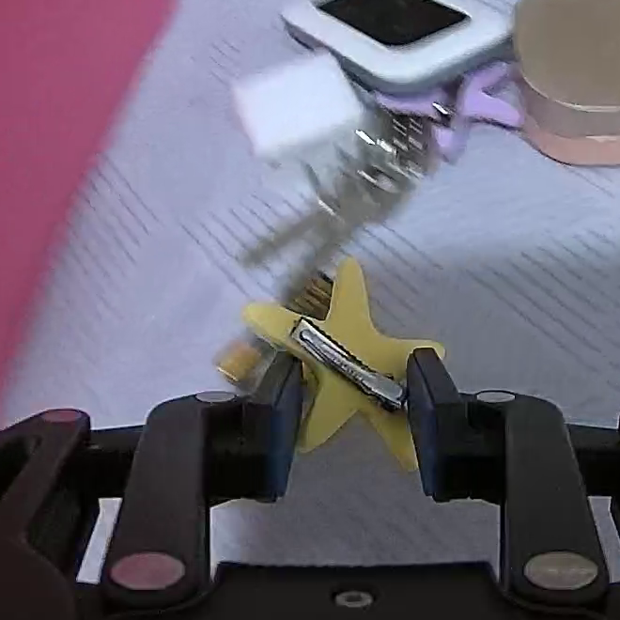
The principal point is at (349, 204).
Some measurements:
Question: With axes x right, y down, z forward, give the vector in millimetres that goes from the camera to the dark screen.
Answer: (18, -70, 258)

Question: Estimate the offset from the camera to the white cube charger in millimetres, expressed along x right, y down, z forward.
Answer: (-19, -35, 237)

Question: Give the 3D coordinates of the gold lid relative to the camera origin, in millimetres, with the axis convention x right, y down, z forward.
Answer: (86, -43, 210)

